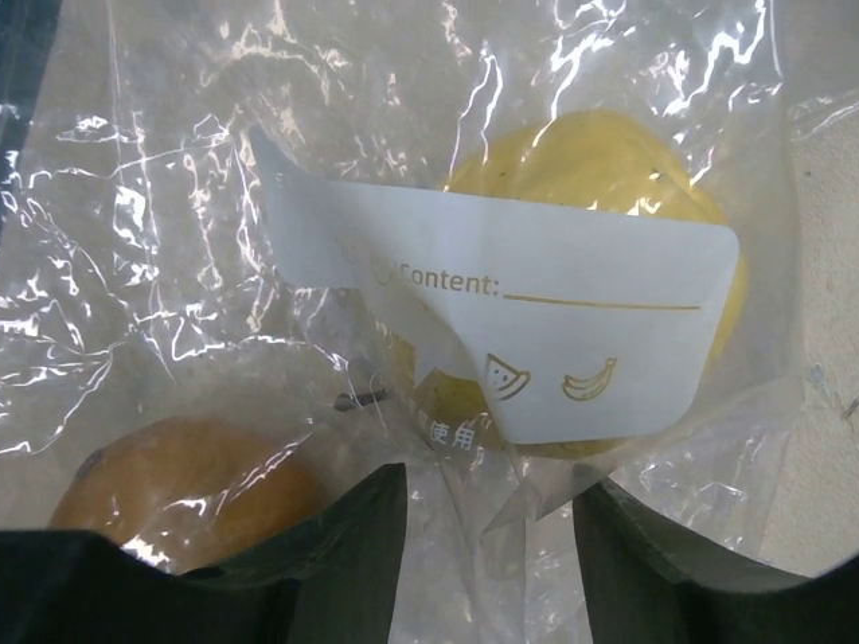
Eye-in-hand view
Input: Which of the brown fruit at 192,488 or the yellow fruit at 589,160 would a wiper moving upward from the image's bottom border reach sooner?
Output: The brown fruit
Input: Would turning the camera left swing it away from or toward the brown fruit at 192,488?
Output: Toward
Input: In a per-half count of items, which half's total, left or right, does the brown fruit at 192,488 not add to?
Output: Right
